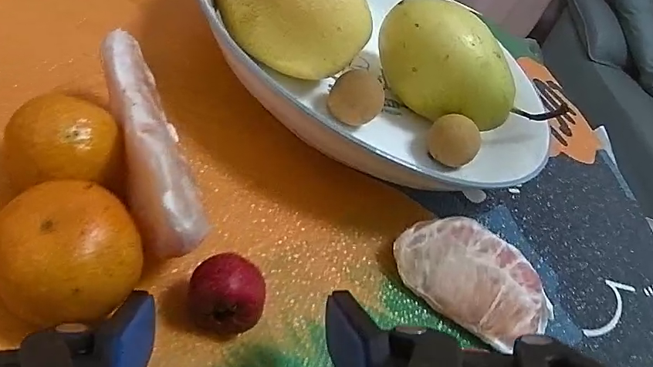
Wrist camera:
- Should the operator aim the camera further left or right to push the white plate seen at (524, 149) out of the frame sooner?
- left
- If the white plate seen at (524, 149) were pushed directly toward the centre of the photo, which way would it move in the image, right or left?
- left
